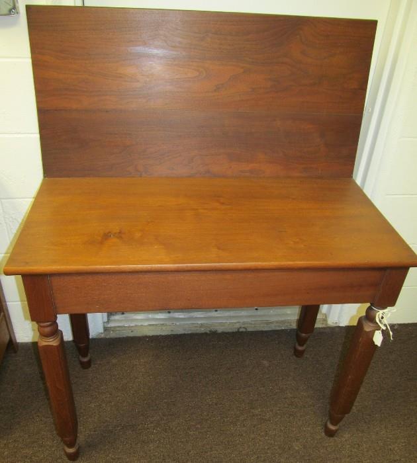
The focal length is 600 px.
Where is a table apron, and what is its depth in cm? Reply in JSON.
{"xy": [211, 290], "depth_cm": 133.4}
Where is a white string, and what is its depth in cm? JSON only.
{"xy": [383, 319], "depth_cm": 143.1}
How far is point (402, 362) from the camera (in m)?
1.984
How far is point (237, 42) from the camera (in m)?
1.545
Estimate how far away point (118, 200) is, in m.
1.480
